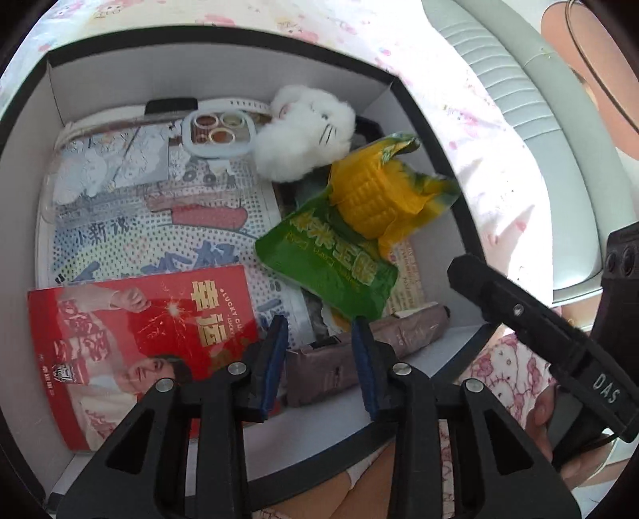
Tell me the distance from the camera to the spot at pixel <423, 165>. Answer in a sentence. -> The distance from the camera to the spot at pixel <423, 165> is 18.6 centimeters.
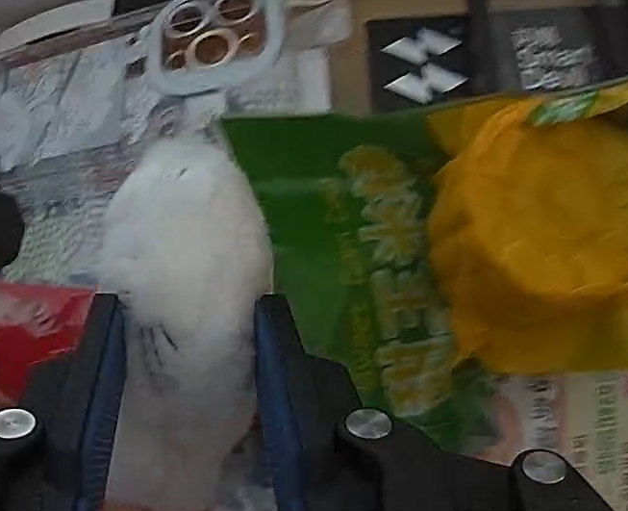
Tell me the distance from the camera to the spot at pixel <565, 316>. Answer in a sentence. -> The distance from the camera to the spot at pixel <565, 316> is 12.1 centimeters.
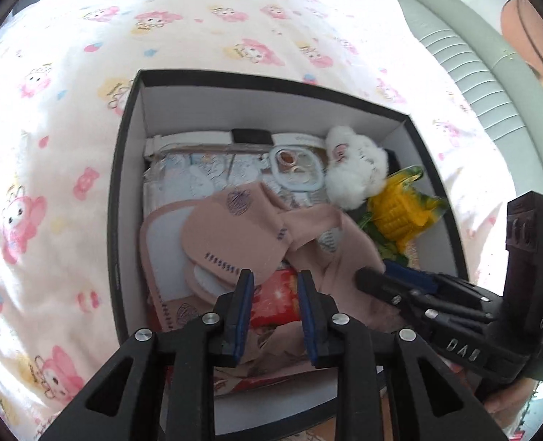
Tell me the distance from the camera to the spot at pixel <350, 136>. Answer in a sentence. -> The distance from the camera to the spot at pixel <350, 136> is 20.6 centimeters.
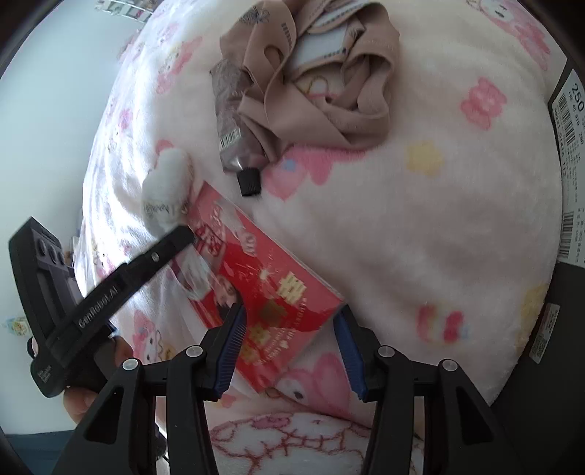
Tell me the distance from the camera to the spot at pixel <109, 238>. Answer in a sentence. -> The distance from the camera to the spot at pixel <109, 238> is 24.9 centimeters.
